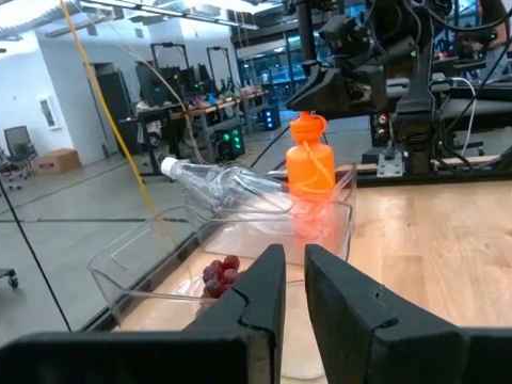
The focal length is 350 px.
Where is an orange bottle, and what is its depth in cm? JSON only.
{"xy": [310, 163], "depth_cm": 50.9}
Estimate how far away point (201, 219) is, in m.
0.550
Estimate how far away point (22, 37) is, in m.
5.619
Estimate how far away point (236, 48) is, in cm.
558.5
